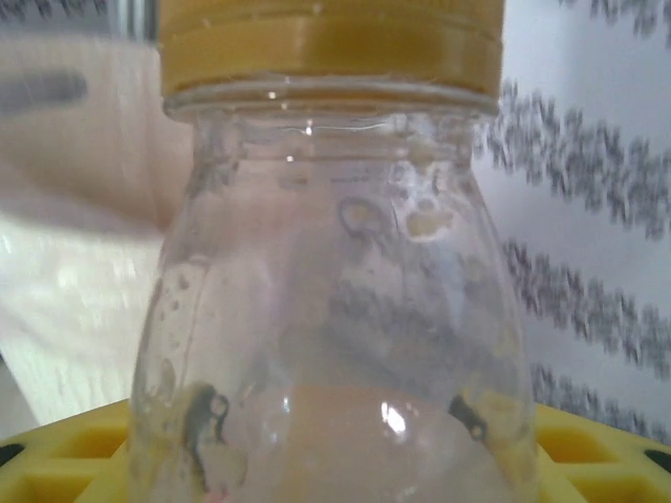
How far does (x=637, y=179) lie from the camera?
359mm

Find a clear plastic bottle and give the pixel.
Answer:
(336, 313)

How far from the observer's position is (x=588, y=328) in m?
0.452

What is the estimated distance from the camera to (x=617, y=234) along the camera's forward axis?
0.389 m

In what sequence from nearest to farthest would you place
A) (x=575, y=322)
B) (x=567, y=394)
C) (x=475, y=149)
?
(x=475, y=149), (x=575, y=322), (x=567, y=394)

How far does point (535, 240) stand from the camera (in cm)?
42.1

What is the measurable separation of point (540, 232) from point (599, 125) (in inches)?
4.38

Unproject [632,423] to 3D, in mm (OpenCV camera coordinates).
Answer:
(371, 206, 498)

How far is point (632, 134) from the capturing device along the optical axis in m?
0.342

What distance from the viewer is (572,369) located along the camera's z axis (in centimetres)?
48.7

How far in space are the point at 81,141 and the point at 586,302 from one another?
49.9 centimetres

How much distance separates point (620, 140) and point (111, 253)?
396 mm

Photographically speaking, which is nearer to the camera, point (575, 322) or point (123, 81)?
point (123, 81)

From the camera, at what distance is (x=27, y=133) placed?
0.281 m

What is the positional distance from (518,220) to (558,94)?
123 mm

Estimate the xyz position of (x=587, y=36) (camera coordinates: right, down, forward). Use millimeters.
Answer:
(202, -171, 318)

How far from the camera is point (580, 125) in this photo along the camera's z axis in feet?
1.155

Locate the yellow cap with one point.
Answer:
(329, 43)

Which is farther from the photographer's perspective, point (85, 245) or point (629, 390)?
point (629, 390)
